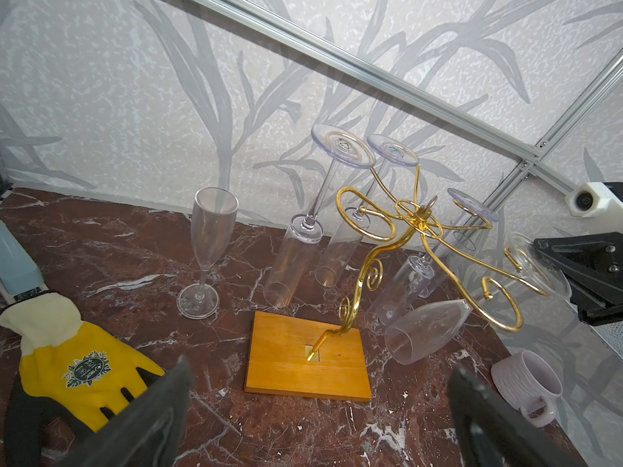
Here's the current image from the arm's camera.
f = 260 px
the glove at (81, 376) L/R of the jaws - left
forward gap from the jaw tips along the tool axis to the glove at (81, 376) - 0.140 metres
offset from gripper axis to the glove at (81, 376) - 0.278 metres left; 0.193 metres down
